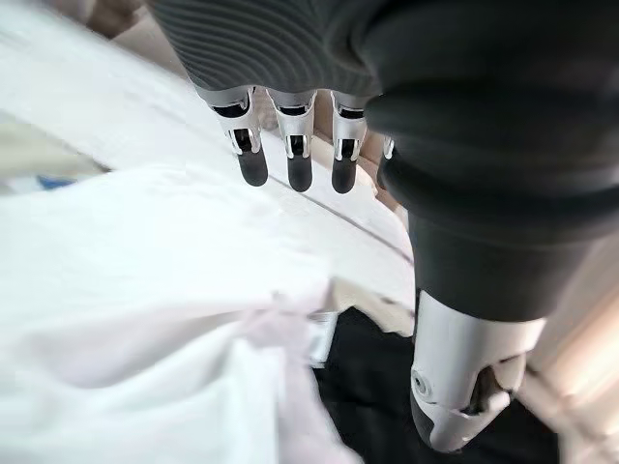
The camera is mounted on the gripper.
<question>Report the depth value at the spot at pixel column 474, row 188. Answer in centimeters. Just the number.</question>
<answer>5</answer>
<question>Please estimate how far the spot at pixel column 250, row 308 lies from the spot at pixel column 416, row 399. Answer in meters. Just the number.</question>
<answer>0.16</answer>
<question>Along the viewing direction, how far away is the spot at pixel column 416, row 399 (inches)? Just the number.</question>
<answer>3</answer>
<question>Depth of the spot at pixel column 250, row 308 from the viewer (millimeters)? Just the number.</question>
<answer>213</answer>
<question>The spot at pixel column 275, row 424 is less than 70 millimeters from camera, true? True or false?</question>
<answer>false</answer>
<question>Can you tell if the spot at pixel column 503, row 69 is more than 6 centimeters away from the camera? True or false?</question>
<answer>false</answer>
